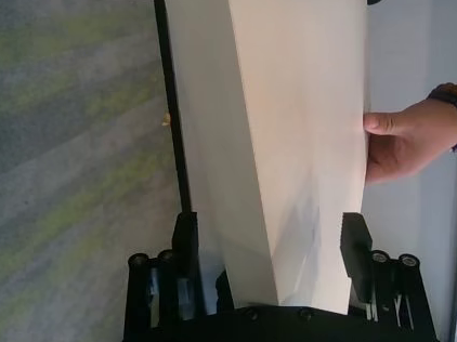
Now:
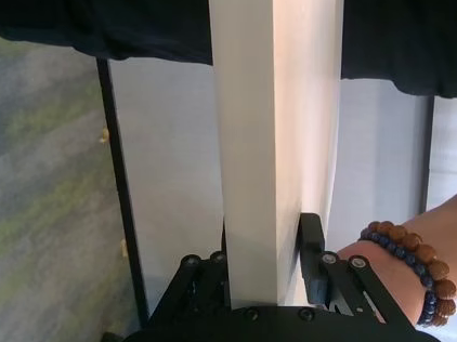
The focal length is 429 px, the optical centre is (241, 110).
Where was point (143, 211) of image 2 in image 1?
[199, 190]
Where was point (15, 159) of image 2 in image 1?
[93, 137]
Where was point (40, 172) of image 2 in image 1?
[113, 150]
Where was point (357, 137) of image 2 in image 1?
hidden
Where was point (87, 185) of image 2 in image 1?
[150, 164]
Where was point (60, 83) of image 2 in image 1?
[129, 71]
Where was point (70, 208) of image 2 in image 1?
[137, 183]
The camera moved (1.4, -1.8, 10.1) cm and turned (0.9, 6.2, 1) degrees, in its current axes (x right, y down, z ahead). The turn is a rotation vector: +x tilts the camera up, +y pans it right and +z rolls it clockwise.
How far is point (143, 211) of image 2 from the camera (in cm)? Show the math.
In image 1: (199, 190)
Lens distortion: small
Without the rotation = (199, 190) rotated by (-0.9, -6.2, -1) degrees = (153, 200)
Shift in y = 200 - 211 = -11 px
Pixels from centre = 200 - 110 = 90 px
Depth = (focal length * move down - pixels from centre * move ahead) / shift = (429 * (-1.8) - 90 * 10.1) / (-11) = (-772.2 - 909) / (-11) = -1681.2 / (-11) = 152.8 cm
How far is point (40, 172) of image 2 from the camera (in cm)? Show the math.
In image 1: (113, 150)
Lens distortion: small
Without the rotation = (113, 150) rotated by (-0.9, -6.2, -1) degrees = (61, 161)
Shift in x = 61 - 40 = 21 px
Pixels from centre = 61 - 241 = -180 px
Depth = (focal length * move right - pixels from centre * move ahead) / shift = (429 * 1.4 - (-180) * 10.1) / 21 = (600.6 - (-1818)) / 21 = 2418.6 / 21 = 115.2 cm
